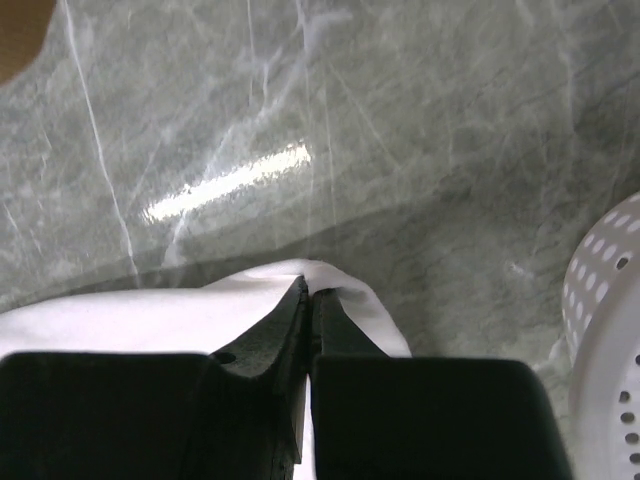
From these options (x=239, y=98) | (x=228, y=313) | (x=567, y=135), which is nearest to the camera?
(x=567, y=135)

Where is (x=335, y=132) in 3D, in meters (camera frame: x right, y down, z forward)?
(0.003, -0.048, 0.179)

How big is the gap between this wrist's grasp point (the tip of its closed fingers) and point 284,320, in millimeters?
51

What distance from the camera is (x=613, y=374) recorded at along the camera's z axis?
96 mm

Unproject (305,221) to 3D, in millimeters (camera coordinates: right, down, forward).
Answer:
(-11, -8, 194)

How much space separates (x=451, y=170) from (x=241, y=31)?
11.2cm

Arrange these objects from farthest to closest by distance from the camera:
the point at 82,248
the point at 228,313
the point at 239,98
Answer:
the point at 82,248, the point at 228,313, the point at 239,98

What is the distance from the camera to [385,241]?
0.19m

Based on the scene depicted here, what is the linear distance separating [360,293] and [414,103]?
0.09 m

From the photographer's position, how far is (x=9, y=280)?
244mm

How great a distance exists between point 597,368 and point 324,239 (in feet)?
0.41

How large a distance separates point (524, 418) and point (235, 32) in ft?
0.62

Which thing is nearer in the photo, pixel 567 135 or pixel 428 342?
pixel 567 135

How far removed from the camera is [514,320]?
7.37 inches

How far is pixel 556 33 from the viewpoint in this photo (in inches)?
5.96

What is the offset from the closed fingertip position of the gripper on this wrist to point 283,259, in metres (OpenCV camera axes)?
(-0.017, -0.007, 0.053)

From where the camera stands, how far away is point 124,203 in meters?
0.21

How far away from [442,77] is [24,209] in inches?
9.39

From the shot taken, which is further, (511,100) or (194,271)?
(194,271)

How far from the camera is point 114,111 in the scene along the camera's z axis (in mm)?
198

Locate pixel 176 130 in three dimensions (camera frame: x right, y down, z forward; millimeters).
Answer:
(-75, -53, 194)

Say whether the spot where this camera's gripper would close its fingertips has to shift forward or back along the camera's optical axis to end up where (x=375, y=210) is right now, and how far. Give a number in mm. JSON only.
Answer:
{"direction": "forward", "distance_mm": 36}

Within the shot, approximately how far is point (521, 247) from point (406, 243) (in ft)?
0.17

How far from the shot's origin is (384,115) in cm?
17.3

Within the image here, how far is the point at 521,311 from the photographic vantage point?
0.18 meters

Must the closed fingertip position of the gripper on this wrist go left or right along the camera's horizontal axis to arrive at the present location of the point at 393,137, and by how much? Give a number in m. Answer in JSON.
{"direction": "right", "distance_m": 0.034}

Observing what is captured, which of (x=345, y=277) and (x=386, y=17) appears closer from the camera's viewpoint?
(x=386, y=17)
